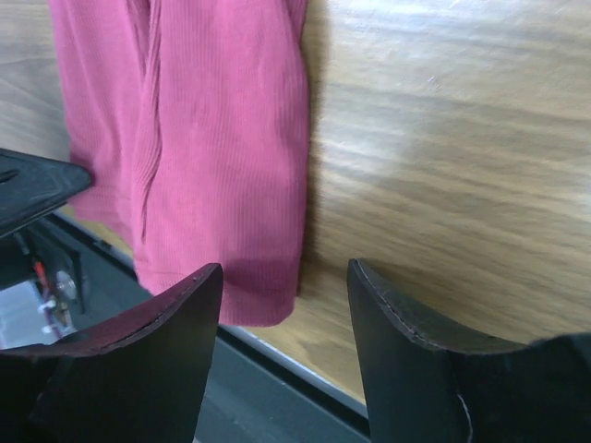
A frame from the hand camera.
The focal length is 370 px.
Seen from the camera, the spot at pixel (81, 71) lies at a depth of 20.2 cm.
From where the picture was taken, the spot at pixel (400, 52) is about 11.0 cm away.
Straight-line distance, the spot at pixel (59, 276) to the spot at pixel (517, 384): 40.2 cm.
